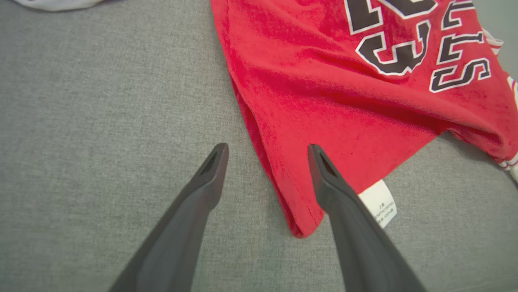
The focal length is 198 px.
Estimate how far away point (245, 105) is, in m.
0.152
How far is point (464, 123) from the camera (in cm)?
16.5
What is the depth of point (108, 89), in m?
0.136
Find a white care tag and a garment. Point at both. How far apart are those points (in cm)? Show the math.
White care tag: at (378, 202), depth ≈ 15.2 cm
Garment: at (344, 101), depth ≈ 16.9 cm
Offset across the image ≈ 8.4 cm
Depth offset = 16.9 - 15.2 = 1.7 cm
Straight-line distance = sqrt(offset across the image^2 + depth offset^2) = sqrt(8.4^2 + 1.7^2) = 8.6 cm
